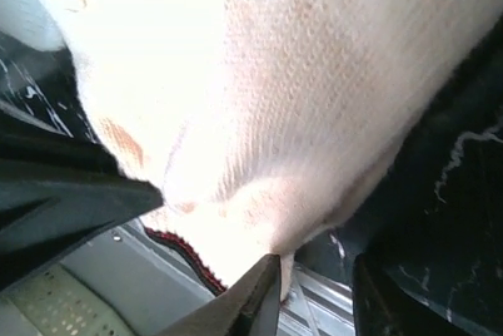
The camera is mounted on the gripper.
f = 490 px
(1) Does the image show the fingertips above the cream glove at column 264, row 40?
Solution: No.
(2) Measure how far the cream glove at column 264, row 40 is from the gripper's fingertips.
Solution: 74 millimeters.
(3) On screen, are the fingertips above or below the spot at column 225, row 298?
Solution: Above.
